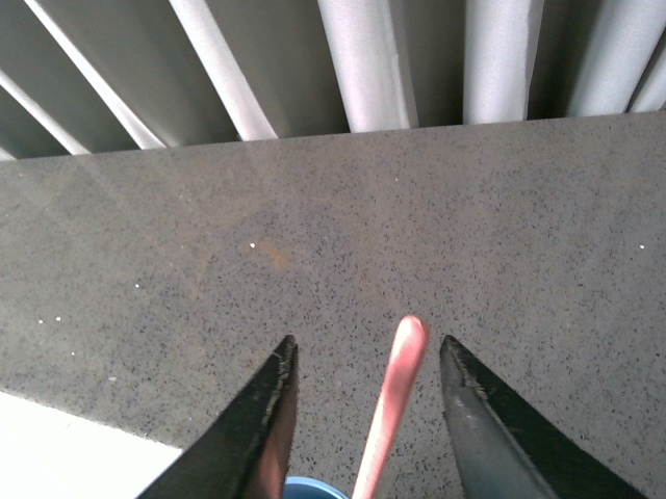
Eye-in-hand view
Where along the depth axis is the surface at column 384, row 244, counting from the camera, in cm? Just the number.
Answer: 36.1
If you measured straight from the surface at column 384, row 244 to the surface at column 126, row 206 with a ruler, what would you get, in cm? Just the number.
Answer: 30.2
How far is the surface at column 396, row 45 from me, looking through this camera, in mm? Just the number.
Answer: 362
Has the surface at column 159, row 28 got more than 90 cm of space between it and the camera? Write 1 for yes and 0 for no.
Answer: 0
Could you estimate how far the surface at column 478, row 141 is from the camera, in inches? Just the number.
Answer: 16.0
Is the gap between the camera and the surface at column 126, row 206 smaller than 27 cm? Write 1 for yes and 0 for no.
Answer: 0
